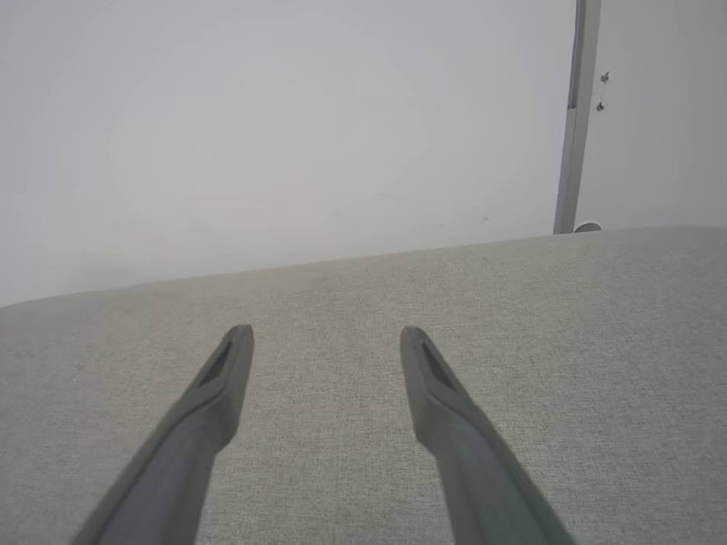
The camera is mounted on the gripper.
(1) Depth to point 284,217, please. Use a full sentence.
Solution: Point 284,217 has a depth from the camera of 58.7 centimetres.
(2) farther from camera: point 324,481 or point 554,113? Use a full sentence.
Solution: Of the two, point 324,481 and point 554,113, the farther is point 554,113.
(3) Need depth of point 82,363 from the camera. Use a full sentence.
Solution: The picture puts point 82,363 at a depth of 32.3 centimetres.
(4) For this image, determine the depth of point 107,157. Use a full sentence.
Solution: Point 107,157 sits 53.6 centimetres from the camera.
